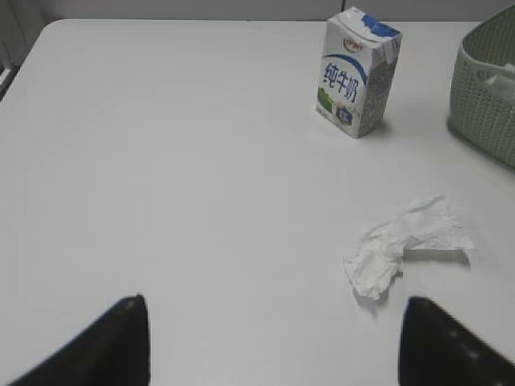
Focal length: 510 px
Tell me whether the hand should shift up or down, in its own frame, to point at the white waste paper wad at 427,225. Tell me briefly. Move the gripper down.
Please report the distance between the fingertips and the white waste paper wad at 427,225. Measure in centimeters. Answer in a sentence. Right now, the white waste paper wad at 427,225 is 33.7 cm from the gripper tips.
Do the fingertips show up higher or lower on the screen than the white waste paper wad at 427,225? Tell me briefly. In the 2D image, the fingertips appear lower than the white waste paper wad at 427,225.
